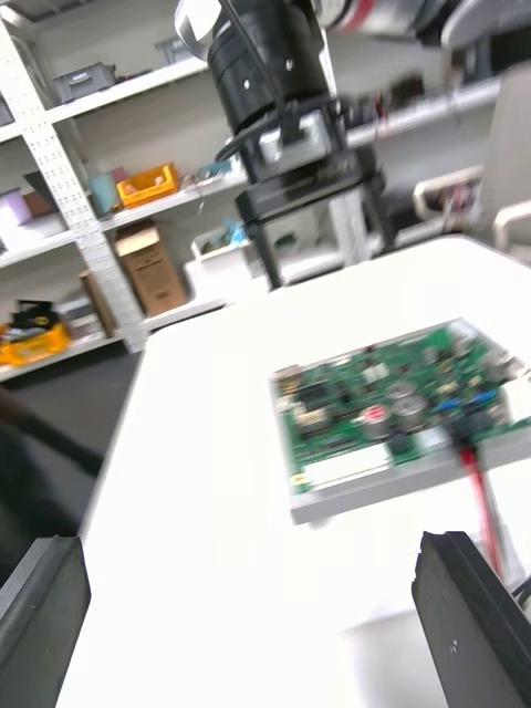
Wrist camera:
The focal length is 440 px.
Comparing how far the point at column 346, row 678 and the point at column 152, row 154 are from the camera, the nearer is the point at column 346, row 678.
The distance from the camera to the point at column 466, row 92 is 2.31 metres.
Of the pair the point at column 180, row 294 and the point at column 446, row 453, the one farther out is the point at column 180, row 294.
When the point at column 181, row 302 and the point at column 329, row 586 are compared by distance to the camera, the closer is the point at column 329, row 586.
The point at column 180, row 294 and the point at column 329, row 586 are 2.27 metres apart.
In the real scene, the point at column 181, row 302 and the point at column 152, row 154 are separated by 0.87 metres, point to point.
